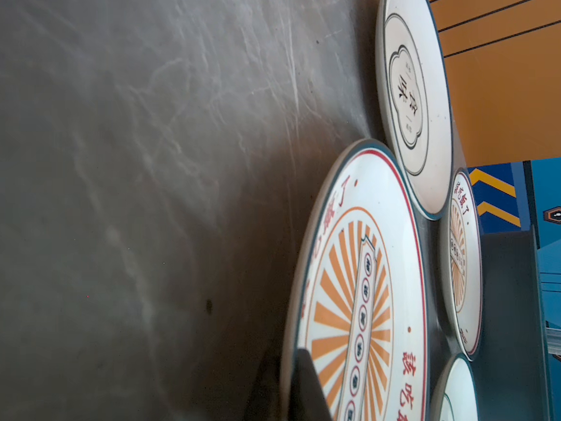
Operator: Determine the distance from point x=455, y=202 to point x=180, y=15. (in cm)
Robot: ~35.4cm.
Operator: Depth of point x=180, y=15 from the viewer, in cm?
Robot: ~9.6cm.
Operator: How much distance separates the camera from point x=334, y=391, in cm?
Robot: ~13.8cm.
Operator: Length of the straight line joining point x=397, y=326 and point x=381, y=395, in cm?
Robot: ~3.6cm.
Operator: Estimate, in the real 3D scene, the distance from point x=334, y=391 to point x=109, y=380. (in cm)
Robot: ~9.1cm.
